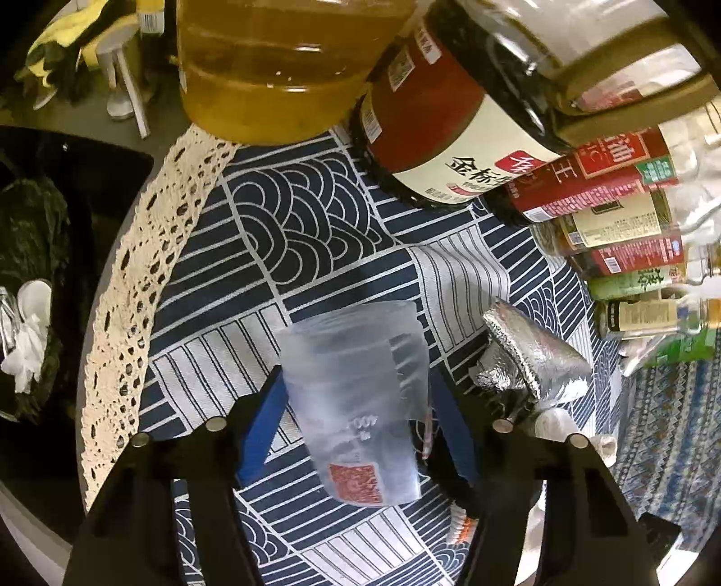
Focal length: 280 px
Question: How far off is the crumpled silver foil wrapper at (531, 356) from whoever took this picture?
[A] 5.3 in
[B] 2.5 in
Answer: [A] 5.3 in

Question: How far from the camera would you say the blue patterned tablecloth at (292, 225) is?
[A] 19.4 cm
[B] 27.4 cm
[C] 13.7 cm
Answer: [C] 13.7 cm

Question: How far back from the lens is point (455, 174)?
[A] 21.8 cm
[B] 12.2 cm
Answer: [B] 12.2 cm

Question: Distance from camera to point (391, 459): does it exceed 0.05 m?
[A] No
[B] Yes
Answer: [B] Yes

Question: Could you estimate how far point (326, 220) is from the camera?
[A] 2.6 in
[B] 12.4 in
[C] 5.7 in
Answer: [C] 5.7 in

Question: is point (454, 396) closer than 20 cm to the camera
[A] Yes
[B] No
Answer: [A] Yes

